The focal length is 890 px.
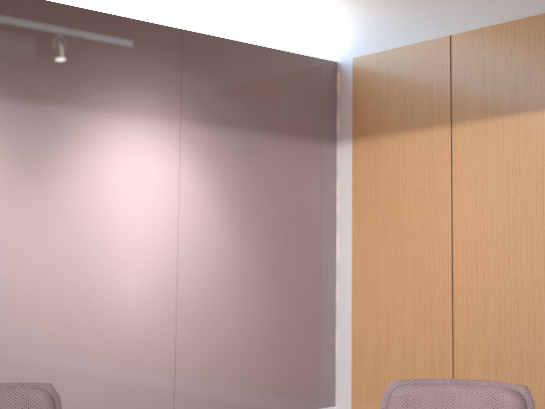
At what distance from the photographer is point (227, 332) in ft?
22.2

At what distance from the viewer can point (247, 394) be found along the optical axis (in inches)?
270

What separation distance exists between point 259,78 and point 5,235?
235 centimetres

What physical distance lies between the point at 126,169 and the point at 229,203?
897 millimetres

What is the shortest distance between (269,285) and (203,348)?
2.47 feet

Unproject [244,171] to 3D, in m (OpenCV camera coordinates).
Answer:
(-0.22, -0.26, 6.91)

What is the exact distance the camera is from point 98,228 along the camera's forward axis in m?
6.14

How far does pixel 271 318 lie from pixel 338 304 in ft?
2.29

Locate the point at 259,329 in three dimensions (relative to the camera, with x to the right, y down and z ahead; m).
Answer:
(-0.10, 0.97, 6.94)

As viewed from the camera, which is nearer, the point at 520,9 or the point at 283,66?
the point at 520,9

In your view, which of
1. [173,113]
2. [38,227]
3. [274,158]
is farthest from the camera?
[274,158]

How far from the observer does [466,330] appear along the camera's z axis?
6337 millimetres

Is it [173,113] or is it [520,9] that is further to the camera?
[173,113]

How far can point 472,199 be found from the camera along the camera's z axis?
6343 millimetres

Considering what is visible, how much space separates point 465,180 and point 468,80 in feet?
2.43

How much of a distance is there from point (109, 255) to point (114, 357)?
69cm

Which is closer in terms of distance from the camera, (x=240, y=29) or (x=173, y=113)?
(x=173, y=113)

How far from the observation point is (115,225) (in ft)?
20.4

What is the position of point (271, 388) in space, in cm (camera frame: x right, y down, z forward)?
(-1, 143, 699)

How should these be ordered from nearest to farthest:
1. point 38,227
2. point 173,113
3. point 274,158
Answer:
point 38,227 → point 173,113 → point 274,158

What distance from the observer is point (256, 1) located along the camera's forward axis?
7476 mm

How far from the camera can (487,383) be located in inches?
111

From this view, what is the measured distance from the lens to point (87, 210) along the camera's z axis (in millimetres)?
6095
